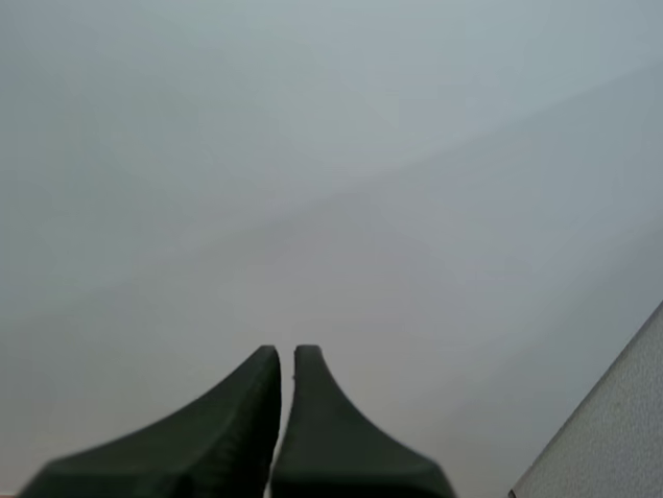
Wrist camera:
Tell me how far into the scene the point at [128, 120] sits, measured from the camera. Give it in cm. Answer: 24.5
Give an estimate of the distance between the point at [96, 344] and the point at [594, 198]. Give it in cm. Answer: 41.3
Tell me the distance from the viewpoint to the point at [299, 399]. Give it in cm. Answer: 8.2
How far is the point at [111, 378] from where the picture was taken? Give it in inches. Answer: 13.6
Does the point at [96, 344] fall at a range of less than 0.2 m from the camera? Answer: No
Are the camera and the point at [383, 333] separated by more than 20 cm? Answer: Yes
